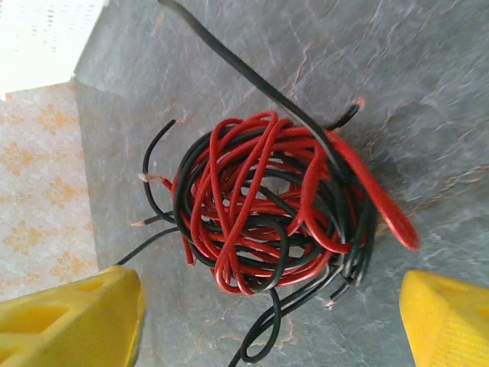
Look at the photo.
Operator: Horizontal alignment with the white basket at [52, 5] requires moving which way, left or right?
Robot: left
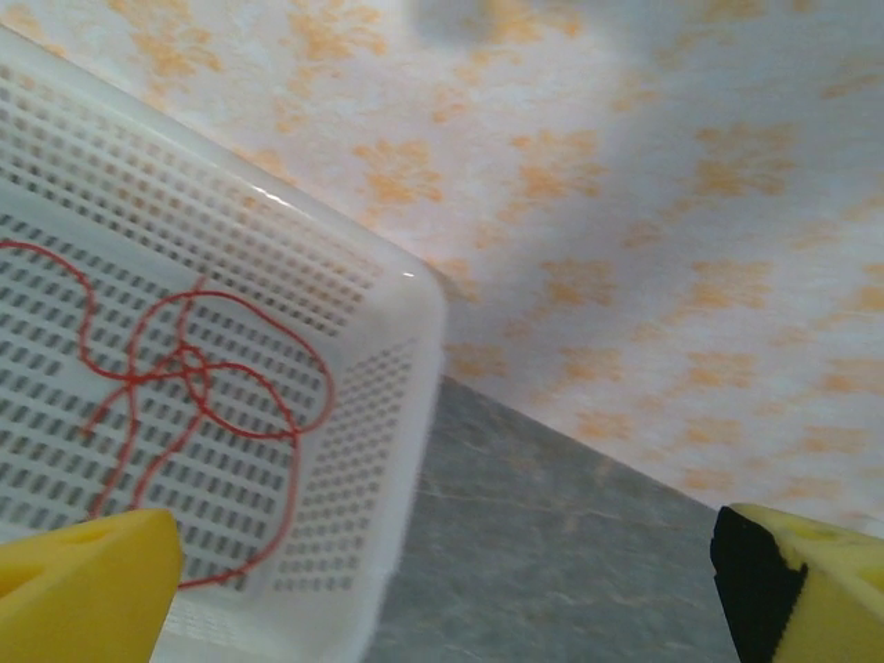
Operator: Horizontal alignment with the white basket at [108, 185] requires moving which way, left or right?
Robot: left
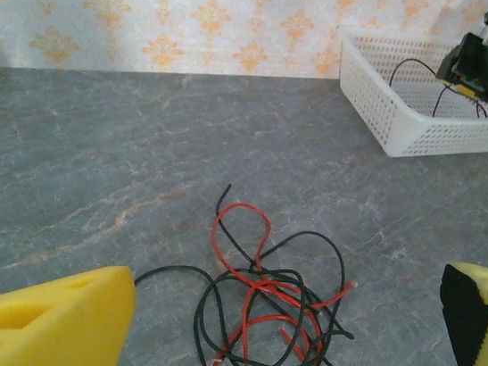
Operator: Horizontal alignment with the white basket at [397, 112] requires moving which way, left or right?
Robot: right
